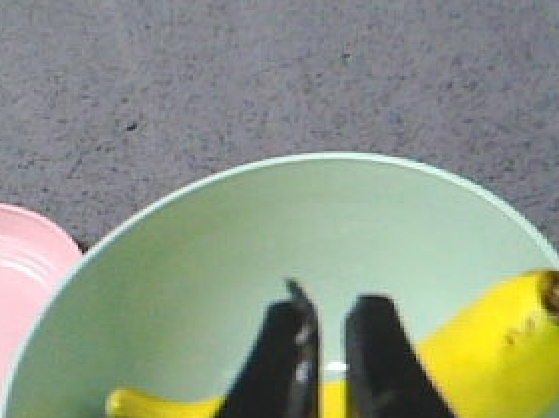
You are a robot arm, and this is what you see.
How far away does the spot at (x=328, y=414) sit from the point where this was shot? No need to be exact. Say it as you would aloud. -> Ninety-nine millimetres.
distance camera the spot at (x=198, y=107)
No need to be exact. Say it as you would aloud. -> Six hundred eight millimetres.
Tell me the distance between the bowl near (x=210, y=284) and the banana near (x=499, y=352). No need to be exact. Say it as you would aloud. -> One hundred fifty millimetres.
